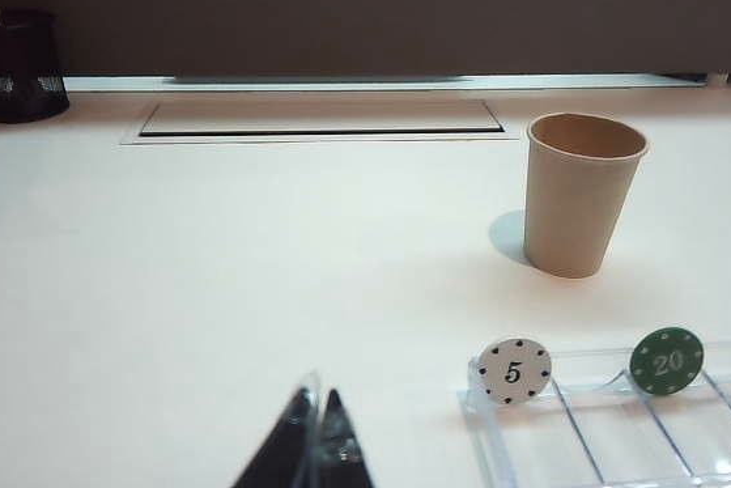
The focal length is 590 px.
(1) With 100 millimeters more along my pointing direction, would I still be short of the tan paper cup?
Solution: Yes.
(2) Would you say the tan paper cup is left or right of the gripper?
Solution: Right.
